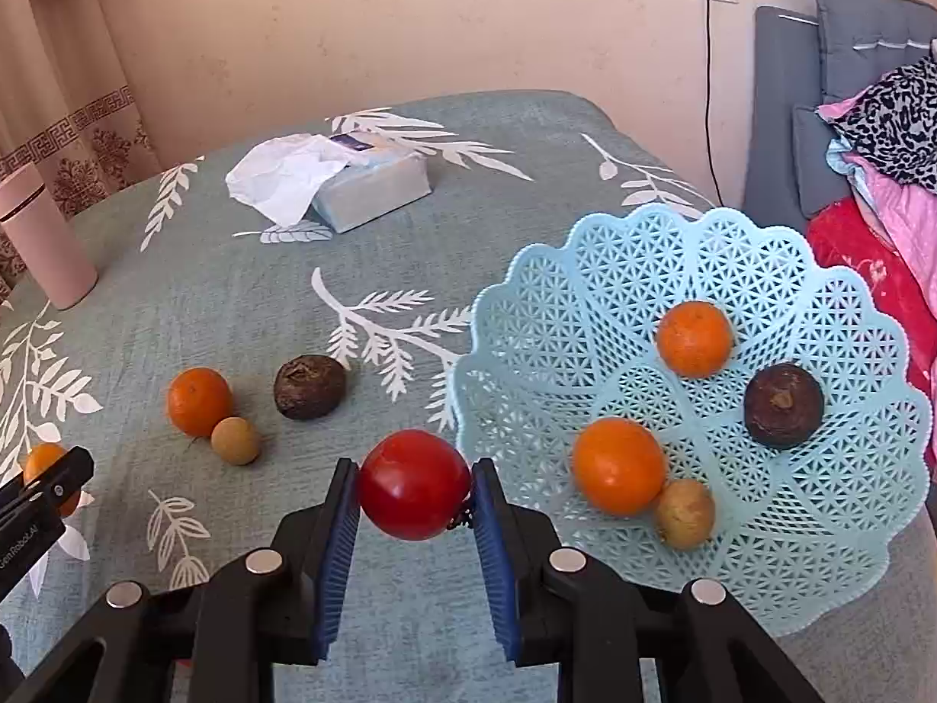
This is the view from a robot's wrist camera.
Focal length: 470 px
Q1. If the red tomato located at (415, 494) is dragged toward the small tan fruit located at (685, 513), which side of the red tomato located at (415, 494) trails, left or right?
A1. left

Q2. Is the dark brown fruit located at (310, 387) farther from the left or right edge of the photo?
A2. right

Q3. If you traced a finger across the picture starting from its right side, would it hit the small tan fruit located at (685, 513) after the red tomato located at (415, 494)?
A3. no

